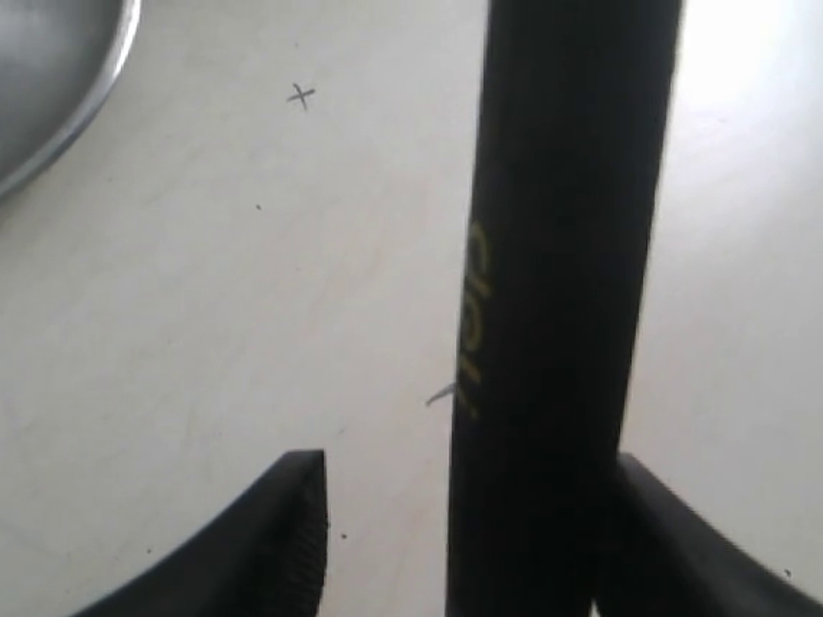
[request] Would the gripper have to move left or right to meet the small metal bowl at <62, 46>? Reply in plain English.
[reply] Relative to my fingers, the small metal bowl at <62, 46> is on my left.
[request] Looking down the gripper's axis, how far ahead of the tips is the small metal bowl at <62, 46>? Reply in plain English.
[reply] Along where the gripper points, the separation between its tips and the small metal bowl at <62, 46> is 0.112 metres.
